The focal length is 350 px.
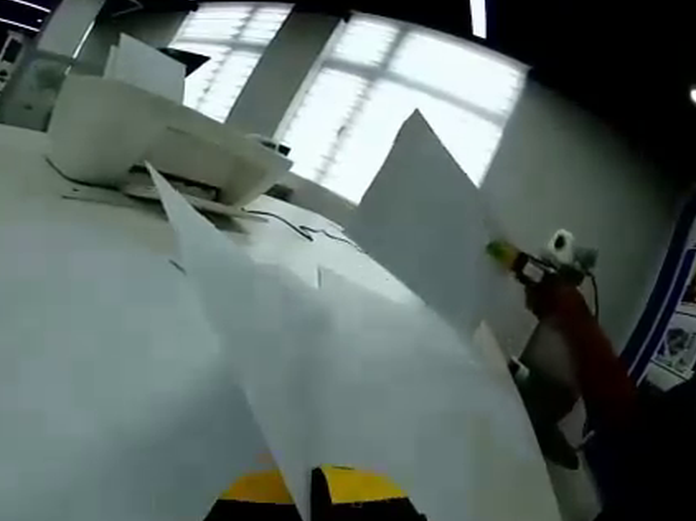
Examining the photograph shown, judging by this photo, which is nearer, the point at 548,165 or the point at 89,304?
the point at 89,304

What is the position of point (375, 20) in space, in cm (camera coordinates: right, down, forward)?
(33.1, -229.1, 272.4)

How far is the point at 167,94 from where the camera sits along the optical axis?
64.1 cm

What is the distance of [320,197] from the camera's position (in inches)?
110.46

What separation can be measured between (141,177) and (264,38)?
347.2 centimetres

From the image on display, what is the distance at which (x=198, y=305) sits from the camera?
0.777ft

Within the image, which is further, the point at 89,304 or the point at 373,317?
the point at 373,317

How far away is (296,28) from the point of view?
9.540 ft

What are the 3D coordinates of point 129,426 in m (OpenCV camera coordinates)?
(-0.085, 0.064, 0.105)

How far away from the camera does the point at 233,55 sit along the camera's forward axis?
3.19 metres

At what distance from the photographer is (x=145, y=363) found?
14.7cm

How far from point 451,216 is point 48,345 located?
450 millimetres

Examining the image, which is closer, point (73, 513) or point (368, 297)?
point (73, 513)

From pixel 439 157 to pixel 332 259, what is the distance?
1.259 feet

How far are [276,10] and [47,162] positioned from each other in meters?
3.77

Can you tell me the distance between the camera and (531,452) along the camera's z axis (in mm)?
291

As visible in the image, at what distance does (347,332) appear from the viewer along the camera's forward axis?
1.144 feet
